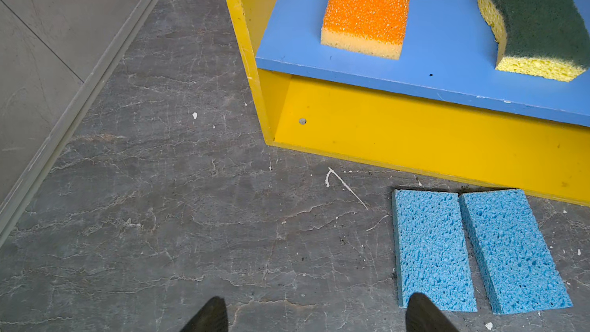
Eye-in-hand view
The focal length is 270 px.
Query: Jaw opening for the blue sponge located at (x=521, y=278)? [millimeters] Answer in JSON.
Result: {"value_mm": 80}
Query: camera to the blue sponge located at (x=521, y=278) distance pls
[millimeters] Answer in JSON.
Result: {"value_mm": 278}
